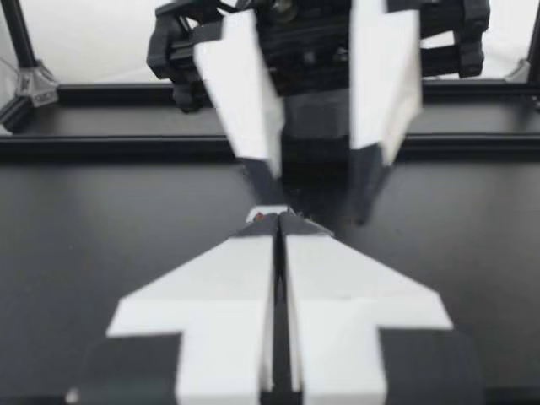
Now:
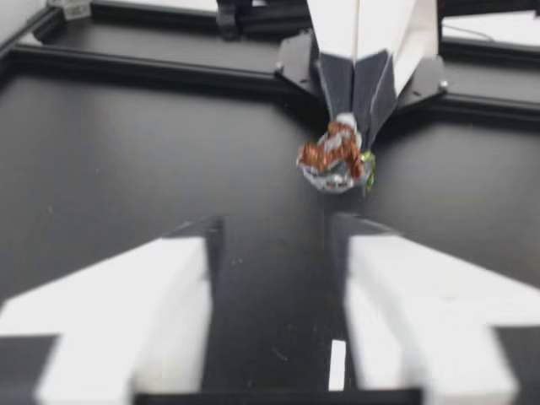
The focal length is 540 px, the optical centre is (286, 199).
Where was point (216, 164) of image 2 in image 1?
[187, 227]
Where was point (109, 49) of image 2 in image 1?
[78, 130]
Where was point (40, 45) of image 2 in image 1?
[10, 135]
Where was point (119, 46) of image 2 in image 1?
[87, 126]
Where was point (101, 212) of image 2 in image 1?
[81, 287]
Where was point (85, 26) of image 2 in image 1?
[53, 111]
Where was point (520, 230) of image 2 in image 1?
[478, 254]
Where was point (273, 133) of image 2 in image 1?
[240, 191]
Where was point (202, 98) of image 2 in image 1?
[170, 166]
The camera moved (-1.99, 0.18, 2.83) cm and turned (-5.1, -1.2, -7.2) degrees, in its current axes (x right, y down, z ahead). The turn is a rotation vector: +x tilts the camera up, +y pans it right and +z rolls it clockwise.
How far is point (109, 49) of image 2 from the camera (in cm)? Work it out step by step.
In image 1: (78, 130)
Lens distortion: small
With the camera's turn undone = (78, 130) rotated by (5.1, 1.2, 7.2) degrees = (101, 56)
Parallax in x = 101 - 109 = -8 px, too small to triangulate
Estimated depth ~ 68.9 cm
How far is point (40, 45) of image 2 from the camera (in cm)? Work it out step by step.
In image 1: (10, 135)
Lens distortion: small
With the camera's turn undone = (10, 135) rotated by (5.1, 1.2, 7.2) degrees = (33, 53)
Parallax in y = 53 - 45 = 8 px, too small to triangulate
Estimated depth ~ 64.8 cm
